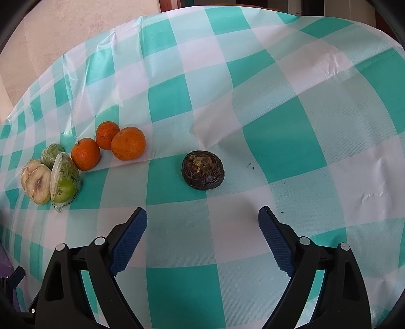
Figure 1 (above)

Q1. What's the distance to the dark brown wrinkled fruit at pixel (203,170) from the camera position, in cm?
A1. 13.0

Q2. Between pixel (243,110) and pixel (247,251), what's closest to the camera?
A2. pixel (247,251)

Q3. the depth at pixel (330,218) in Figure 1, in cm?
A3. 8.7

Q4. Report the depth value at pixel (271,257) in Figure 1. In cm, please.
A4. 9.8

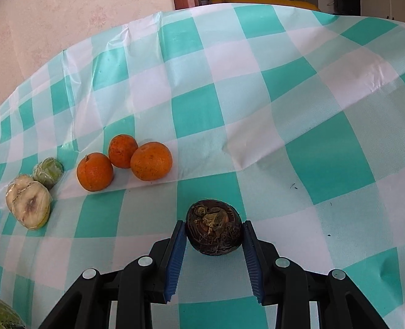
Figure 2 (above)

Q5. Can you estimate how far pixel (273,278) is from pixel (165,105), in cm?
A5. 21.7

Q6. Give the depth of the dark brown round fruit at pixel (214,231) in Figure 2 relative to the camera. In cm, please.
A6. 10.5

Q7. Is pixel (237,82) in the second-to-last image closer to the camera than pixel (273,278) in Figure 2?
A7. no

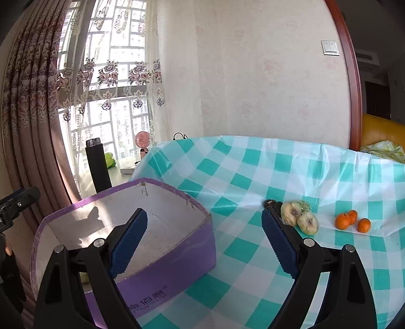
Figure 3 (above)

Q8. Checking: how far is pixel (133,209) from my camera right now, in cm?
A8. 38.5

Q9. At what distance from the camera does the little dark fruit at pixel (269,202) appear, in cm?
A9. 40.5

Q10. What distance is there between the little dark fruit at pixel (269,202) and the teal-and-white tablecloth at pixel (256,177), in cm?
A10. 11.0

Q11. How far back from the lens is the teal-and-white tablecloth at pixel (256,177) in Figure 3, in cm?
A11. 49.5

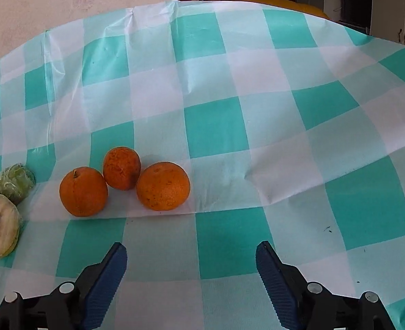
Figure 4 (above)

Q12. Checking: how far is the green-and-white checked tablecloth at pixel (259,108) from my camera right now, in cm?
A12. 20.0

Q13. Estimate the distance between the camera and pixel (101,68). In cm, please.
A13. 21.3

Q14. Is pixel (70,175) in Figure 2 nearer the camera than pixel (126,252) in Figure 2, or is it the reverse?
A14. pixel (126,252) in Figure 2

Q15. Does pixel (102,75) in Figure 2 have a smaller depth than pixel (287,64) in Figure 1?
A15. no

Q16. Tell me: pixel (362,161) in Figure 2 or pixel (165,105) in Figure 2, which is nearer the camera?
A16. pixel (362,161) in Figure 2

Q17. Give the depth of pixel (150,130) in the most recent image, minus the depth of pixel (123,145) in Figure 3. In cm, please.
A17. -88.3

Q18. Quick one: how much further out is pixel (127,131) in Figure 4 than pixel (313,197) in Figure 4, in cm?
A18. 7.4

